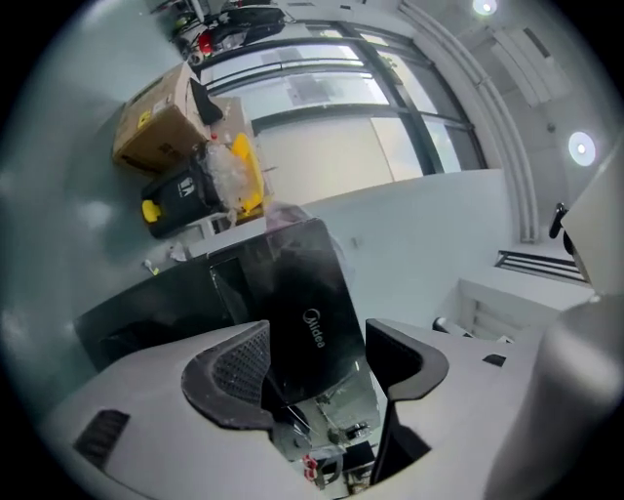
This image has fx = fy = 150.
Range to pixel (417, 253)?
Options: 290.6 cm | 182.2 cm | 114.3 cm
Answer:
114.3 cm
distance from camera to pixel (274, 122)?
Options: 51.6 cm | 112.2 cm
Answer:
112.2 cm
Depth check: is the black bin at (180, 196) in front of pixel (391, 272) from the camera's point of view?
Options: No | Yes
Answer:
Yes
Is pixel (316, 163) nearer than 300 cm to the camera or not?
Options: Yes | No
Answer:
Yes
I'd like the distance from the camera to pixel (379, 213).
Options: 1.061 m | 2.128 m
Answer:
1.061 m
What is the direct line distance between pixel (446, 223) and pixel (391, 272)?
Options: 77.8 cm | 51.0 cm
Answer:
77.8 cm
